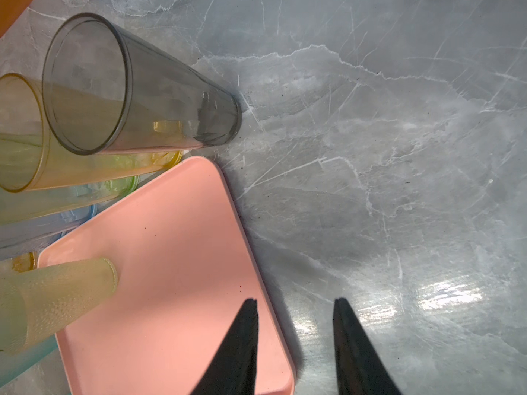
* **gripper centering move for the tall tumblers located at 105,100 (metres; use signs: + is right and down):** -0.159, -0.045
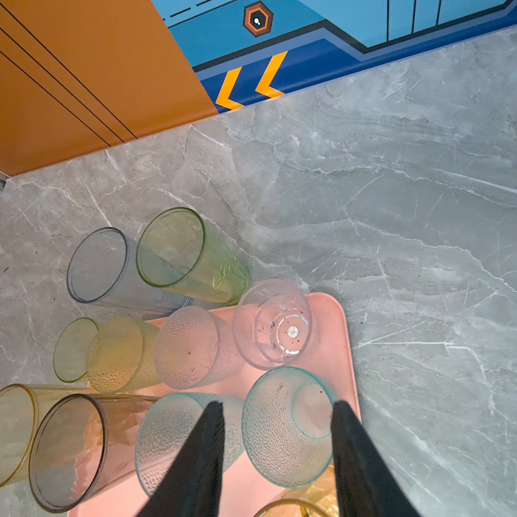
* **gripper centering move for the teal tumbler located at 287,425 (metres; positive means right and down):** 0.003, 0.133
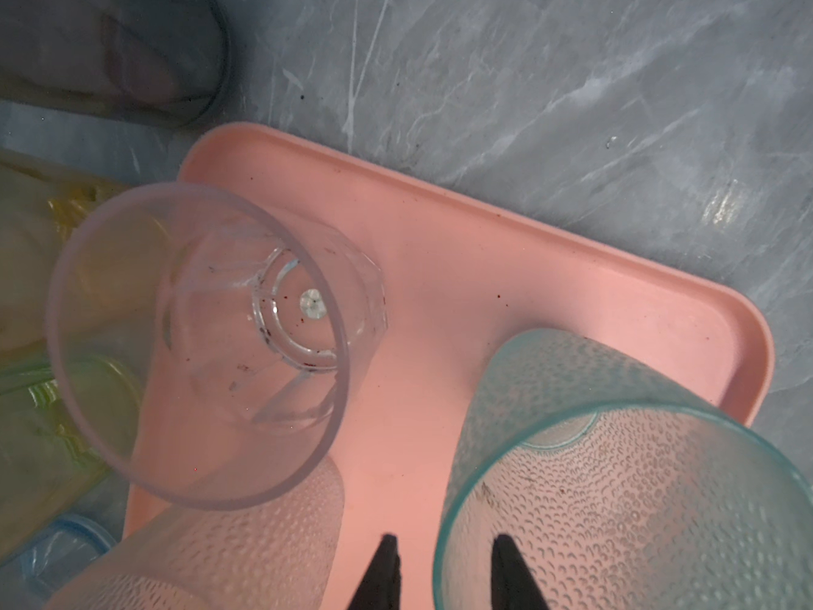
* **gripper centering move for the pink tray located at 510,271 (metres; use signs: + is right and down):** 0.028, -0.025
